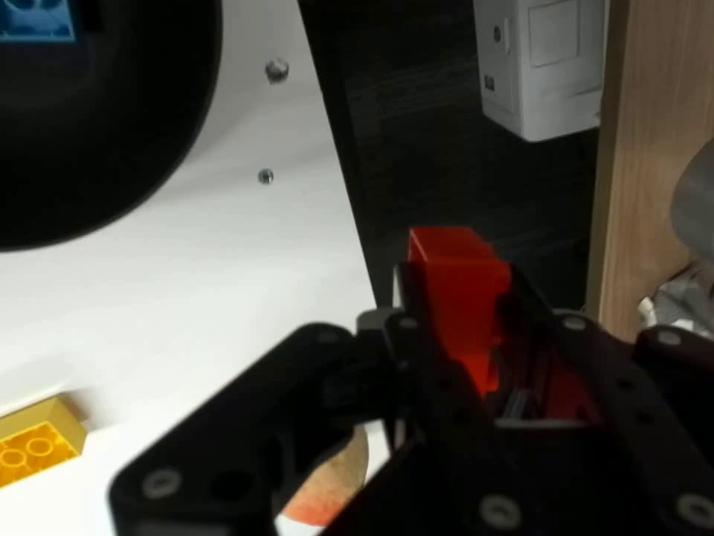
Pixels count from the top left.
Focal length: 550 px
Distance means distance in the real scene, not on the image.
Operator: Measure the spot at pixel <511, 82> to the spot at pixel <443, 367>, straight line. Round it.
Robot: 93 cm
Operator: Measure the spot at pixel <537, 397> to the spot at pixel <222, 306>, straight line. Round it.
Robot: 21 cm
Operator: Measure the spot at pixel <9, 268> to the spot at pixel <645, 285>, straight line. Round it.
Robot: 48 cm
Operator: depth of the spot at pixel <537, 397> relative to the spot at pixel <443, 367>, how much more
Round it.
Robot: 3 cm
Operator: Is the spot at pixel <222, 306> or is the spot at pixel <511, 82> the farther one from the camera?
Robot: the spot at pixel <511, 82>
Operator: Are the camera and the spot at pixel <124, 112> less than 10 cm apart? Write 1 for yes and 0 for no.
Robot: 0
